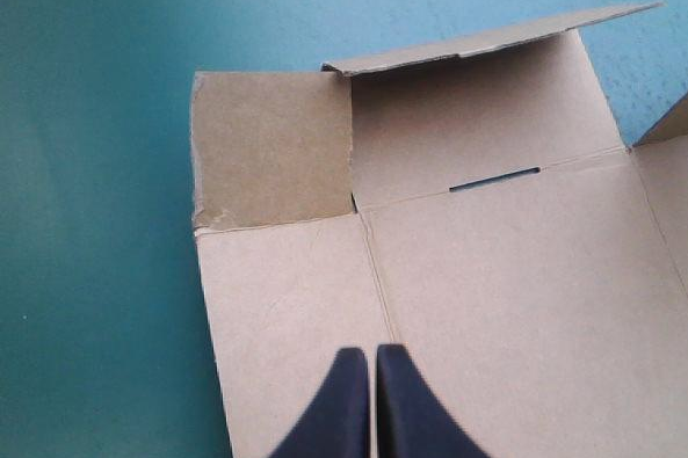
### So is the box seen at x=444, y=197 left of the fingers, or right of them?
right

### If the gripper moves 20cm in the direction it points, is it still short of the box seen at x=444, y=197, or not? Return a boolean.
true

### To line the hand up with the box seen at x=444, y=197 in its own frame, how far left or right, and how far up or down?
right 5.0cm / down 3.1cm

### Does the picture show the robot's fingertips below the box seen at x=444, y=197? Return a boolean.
true

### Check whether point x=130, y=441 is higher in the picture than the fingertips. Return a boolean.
false

